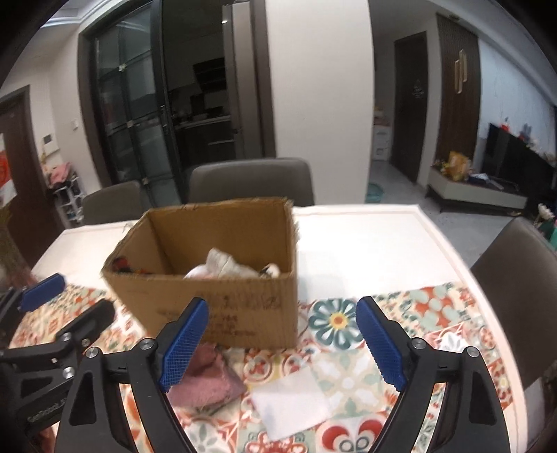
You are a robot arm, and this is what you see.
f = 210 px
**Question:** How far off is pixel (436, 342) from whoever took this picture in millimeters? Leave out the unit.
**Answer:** 235

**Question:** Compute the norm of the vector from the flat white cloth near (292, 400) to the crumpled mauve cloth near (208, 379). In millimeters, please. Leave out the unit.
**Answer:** 102

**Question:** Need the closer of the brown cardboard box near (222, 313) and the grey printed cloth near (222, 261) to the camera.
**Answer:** brown cardboard box

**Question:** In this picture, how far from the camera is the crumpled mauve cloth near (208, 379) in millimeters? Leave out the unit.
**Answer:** 200

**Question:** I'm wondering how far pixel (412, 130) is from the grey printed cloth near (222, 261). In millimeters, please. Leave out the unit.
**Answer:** 3031

